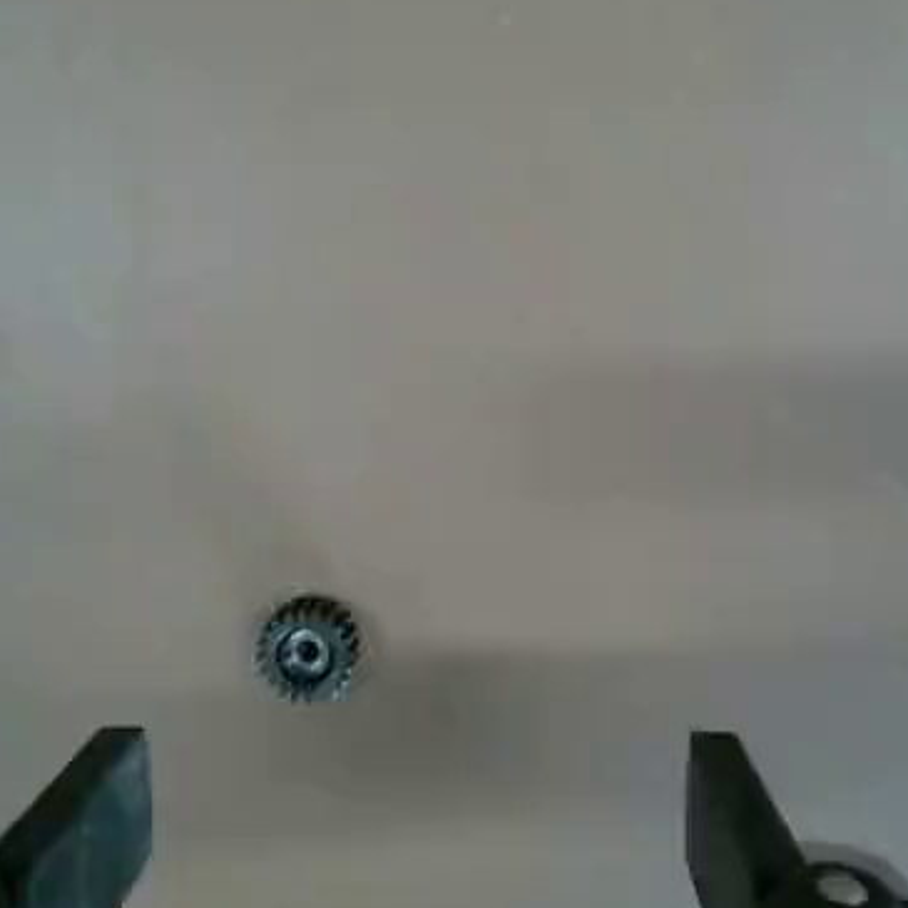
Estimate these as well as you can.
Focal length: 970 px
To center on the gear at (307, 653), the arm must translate left.
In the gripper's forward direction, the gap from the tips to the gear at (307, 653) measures 0.05 meters.
